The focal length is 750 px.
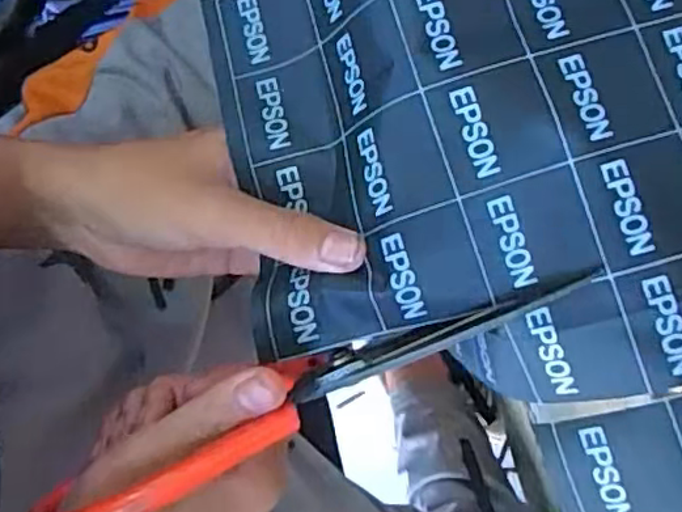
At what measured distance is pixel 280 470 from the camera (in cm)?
29.0

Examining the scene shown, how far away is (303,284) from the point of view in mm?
274

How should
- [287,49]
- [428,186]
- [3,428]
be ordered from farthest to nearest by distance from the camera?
[3,428] → [287,49] → [428,186]

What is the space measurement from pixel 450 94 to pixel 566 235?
0.06 metres

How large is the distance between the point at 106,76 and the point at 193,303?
0.16 metres

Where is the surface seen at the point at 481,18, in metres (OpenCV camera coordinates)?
(0.050, -0.085, 0.257)

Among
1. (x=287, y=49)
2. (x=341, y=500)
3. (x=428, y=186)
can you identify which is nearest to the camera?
(x=428, y=186)

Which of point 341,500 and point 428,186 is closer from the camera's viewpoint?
point 428,186

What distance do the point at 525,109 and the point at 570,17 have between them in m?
0.04

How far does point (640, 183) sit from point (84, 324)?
29.6cm

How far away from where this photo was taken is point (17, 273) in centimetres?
41.8

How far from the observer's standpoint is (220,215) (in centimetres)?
27.4

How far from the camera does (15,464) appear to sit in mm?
380

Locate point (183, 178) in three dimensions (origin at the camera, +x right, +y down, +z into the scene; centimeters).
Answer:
(-5.8, -3.0, 27.9)

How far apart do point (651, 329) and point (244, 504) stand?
0.16 m

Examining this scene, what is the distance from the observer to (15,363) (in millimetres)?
395

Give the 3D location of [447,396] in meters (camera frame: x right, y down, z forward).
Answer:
(0.112, 0.142, 0.796)

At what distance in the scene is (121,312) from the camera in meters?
0.46

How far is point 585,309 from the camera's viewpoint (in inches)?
9.90

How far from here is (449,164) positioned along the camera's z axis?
25.6 centimetres

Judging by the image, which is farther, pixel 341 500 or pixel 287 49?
pixel 341 500

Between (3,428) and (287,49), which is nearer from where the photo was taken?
(287,49)

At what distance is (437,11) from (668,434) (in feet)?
0.53
